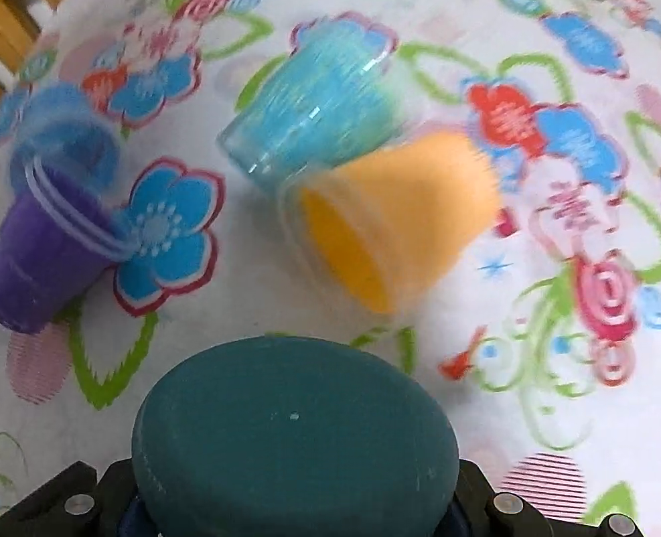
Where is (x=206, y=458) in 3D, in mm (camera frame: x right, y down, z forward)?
(-22, 34, 67)

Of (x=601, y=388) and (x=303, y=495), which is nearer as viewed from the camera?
(x=303, y=495)

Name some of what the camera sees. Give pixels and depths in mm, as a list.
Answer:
- dark teal cup (297, 481): 65 mm
- floral tablecloth (530, 381): 185 mm

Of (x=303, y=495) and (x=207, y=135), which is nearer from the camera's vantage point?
(x=303, y=495)

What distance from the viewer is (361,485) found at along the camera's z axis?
2.60 inches

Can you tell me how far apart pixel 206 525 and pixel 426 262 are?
118 mm

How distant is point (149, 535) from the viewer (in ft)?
0.247

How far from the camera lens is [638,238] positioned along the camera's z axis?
0.209 m

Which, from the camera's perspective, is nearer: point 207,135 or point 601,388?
point 601,388

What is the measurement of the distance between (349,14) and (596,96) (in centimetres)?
19.9

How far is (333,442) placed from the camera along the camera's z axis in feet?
0.240

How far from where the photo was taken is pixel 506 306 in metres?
0.198

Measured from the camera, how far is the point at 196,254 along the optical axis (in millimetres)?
214

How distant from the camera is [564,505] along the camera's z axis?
0.161m

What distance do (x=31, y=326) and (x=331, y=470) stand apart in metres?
0.193

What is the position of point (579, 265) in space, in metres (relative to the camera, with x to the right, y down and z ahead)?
(0.142, -0.006, 0.204)

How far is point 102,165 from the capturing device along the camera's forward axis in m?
0.217

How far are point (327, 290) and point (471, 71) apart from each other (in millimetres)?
188
